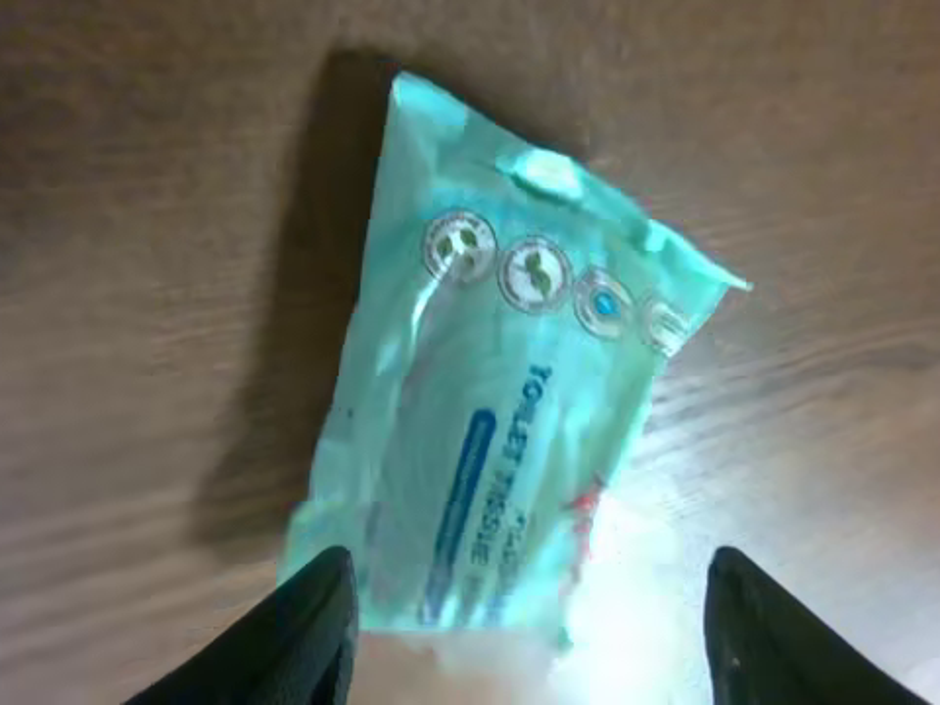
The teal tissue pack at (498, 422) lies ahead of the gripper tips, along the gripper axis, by 1.4 inches.
